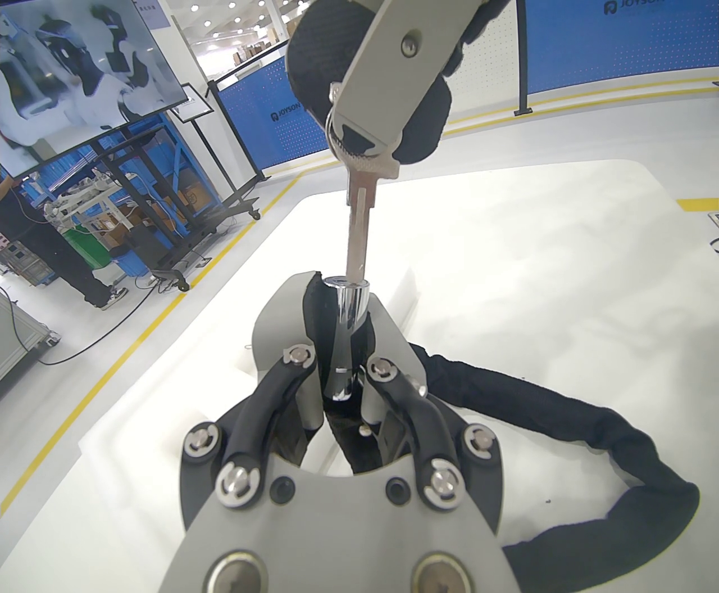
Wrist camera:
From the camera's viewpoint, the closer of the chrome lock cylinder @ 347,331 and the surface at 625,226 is the chrome lock cylinder @ 347,331.
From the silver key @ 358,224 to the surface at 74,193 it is 2.8 m.
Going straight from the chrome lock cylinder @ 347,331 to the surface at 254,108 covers 3.7 m.
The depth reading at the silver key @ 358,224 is 0.1 m.
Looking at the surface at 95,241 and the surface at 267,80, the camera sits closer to the surface at 267,80.
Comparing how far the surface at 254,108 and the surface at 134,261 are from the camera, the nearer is the surface at 134,261.
